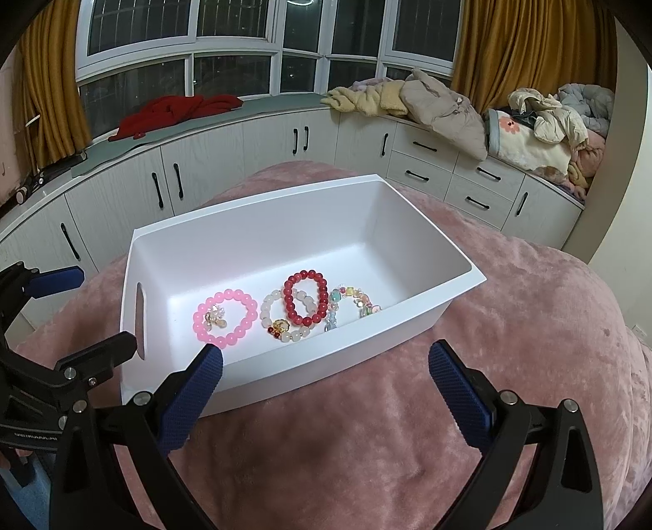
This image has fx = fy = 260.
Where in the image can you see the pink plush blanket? 410,431
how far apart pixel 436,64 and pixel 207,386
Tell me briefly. distance from pixel 436,64 to pixel 207,386 is roughly 199.6 centimetres
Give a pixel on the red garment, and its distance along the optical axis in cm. 177,110, 76.6 centimetres
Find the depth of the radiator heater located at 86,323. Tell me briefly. No radiator heater in view, so I can't say.
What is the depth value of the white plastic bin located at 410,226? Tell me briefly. The range from the camera to the white plastic bin located at 410,226 is 26.7 centimetres.
